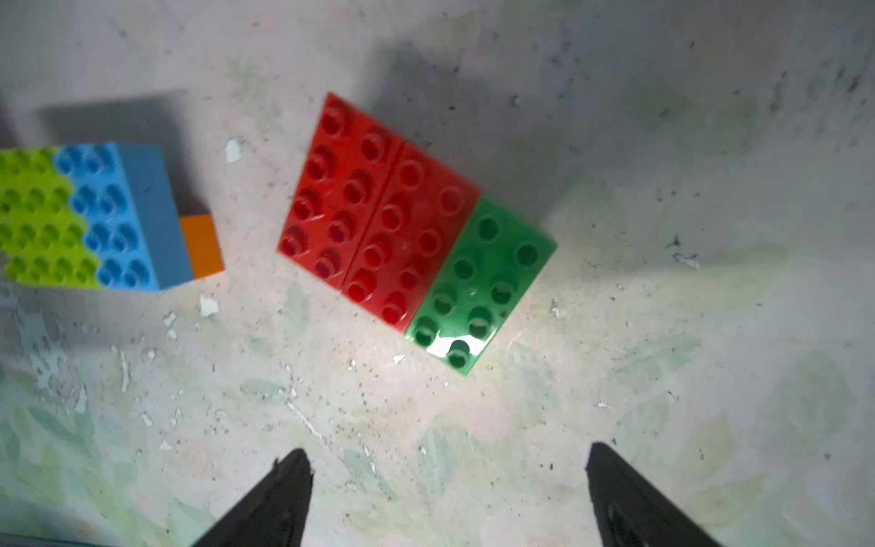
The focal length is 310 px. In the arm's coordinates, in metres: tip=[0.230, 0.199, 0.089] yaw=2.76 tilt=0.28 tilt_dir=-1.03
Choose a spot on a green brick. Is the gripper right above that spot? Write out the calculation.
Green brick: pixel (499, 253)
Going straight down, the gripper lands at: (476, 338)
Gap right in the picture ≈ 0.012 m
Gap up in the picture ≈ 0.053 m
Picture right, in the arm's axes = (cos(yaw), sin(yaw)) = (cos(2.76), sin(2.76)) = (-0.928, 0.372)
Picture up, in the arm's axes = (-sin(yaw), cos(yaw)) = (-0.372, -0.928)
Move = gap right × picture right + gap up × picture up = 0.012 × (-0.928, 0.372) + 0.053 × (-0.372, -0.928) = (-0.031, -0.045) m
Goal = tip + move = (0.230, 0.199) + (-0.031, -0.045) = (0.199, 0.154) m
Length of the move = √((-0.031)² + (-0.045)²) = 0.055 m
Lined up (within 0.02 m)? 0.055 ≥ 0.02, so no
